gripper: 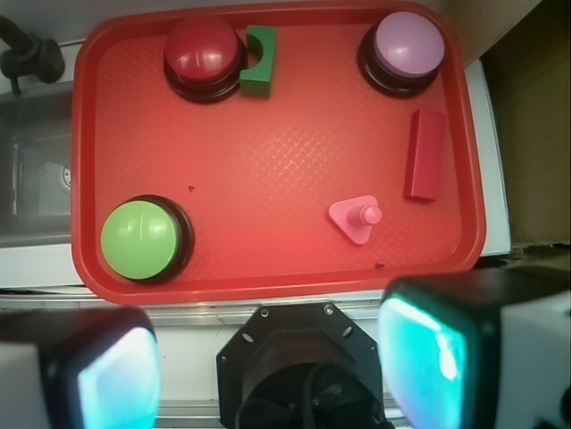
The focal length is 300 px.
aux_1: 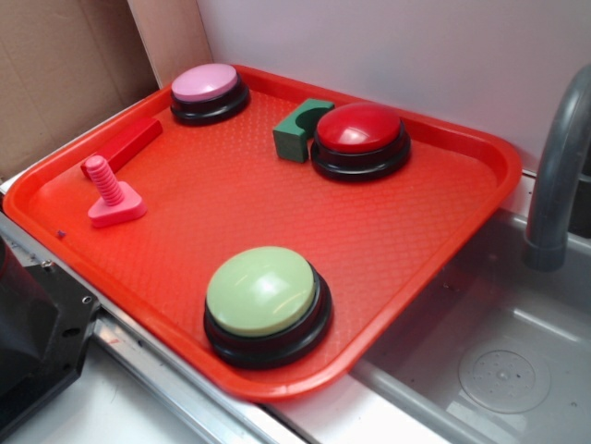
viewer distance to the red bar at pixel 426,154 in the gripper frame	11 inches
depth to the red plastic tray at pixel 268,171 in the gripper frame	12 inches
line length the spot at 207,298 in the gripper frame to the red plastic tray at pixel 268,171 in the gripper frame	5 inches
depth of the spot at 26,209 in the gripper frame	12 inches
